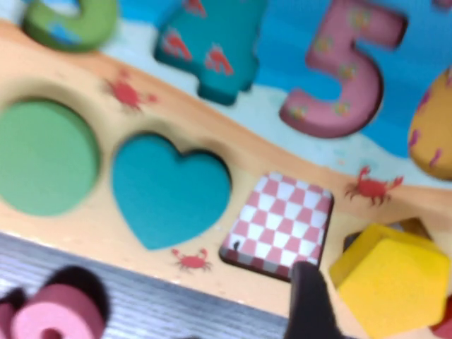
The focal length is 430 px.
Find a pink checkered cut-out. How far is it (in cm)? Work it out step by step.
Pixel: (278, 231)
Opposite edges: (240, 213), (323, 240)
Span in the image = sqrt((323 - 240)^2 + (240 - 213)^2) = 87 px
Real span: about 2.9 cm
Depth = focal length * real span / span in the image = 430 * 2.9 / 87 = 14.3 cm
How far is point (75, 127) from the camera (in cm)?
12.3
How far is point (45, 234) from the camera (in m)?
0.141
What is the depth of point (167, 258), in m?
0.142
